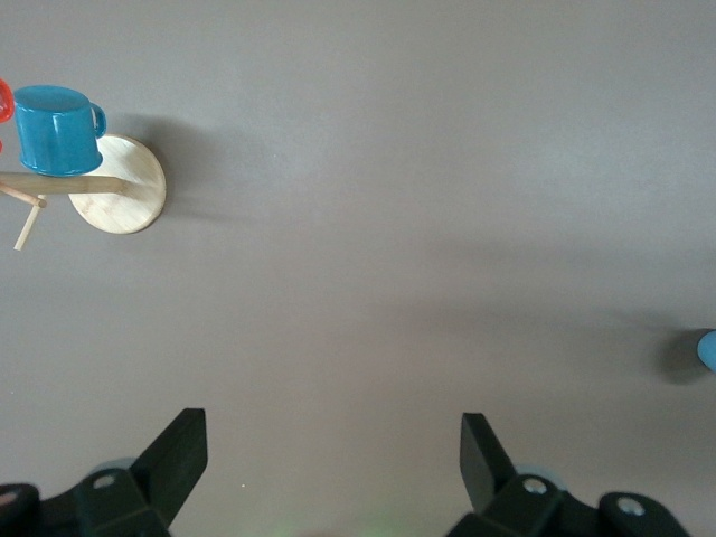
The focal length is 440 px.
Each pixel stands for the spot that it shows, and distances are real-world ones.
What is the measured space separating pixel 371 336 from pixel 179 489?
49.9cm

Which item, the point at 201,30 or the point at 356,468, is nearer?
the point at 201,30

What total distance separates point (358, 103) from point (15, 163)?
0.471 m

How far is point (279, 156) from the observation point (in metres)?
0.577

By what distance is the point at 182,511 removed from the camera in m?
0.687

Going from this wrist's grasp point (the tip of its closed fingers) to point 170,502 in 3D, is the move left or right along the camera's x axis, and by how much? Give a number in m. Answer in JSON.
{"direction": "left", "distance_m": 0.046}

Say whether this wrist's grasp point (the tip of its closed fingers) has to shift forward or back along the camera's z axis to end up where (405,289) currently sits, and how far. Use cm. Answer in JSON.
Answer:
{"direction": "forward", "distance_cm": 44.6}

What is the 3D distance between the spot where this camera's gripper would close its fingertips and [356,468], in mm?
556

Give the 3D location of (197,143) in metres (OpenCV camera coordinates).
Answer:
(-0.219, -0.173, 0.575)

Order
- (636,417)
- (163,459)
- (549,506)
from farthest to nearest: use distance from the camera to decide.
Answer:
(636,417)
(163,459)
(549,506)

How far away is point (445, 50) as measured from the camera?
1.803 feet

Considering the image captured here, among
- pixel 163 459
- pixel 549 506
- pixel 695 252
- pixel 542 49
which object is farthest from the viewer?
pixel 695 252

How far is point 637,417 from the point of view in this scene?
645 mm

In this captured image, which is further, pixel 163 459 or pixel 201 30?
pixel 201 30

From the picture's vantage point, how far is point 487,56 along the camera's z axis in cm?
55.0

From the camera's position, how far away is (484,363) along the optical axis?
0.631 metres

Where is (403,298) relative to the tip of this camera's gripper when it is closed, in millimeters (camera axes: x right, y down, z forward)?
(69, -27, 449)

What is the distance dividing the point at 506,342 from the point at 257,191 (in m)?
0.409

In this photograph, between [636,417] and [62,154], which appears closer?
[62,154]

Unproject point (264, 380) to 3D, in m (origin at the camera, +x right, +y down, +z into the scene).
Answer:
(-0.143, 0.159, 0.640)

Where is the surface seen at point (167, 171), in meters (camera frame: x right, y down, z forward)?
(-0.263, -0.137, 0.583)

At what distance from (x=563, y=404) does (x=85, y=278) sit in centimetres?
72.0

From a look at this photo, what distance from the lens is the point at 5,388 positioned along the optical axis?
647 millimetres

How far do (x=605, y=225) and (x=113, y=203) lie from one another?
0.670 meters

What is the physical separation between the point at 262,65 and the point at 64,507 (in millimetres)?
558

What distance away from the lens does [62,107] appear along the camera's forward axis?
425mm

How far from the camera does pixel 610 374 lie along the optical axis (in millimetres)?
632
